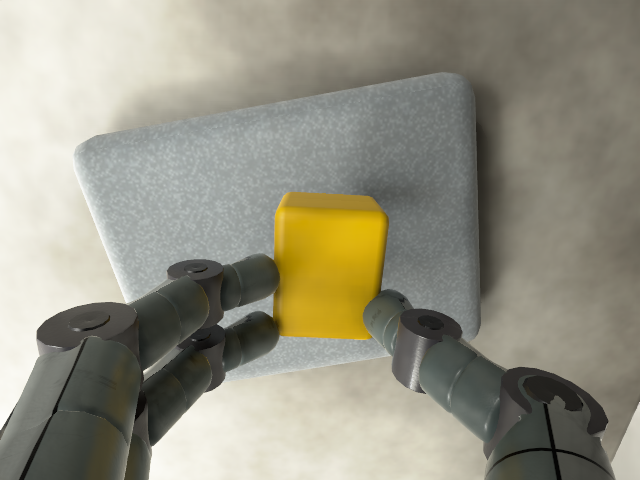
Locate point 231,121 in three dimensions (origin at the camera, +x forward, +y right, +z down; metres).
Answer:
(0.166, -0.043, -0.058)

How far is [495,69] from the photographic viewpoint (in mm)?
186

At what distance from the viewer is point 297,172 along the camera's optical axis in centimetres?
17.0

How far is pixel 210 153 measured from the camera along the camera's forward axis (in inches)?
6.56

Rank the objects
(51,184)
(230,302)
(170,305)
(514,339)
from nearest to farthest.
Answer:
(170,305) < (230,302) < (51,184) < (514,339)

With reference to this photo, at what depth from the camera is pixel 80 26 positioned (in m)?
0.17

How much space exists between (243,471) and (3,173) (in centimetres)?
26.5

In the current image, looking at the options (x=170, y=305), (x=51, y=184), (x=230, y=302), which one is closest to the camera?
(x=170, y=305)

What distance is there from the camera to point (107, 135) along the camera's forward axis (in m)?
0.17

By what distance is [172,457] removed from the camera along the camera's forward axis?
0.27 m

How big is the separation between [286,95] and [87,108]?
0.11 metres

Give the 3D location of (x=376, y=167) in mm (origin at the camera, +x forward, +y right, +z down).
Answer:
(171, 28, -36)

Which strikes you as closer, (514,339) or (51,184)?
(51,184)

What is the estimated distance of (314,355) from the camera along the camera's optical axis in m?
0.20

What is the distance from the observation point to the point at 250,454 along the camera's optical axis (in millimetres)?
267

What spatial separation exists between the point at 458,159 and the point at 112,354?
164 millimetres

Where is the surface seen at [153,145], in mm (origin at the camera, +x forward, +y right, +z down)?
(166, -81, -46)

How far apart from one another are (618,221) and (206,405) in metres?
0.30

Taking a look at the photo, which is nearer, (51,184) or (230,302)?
(230,302)

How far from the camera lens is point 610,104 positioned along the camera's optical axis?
7.59 inches

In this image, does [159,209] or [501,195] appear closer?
[159,209]

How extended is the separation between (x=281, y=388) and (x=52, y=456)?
0.726 ft

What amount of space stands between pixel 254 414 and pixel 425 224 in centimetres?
18.9
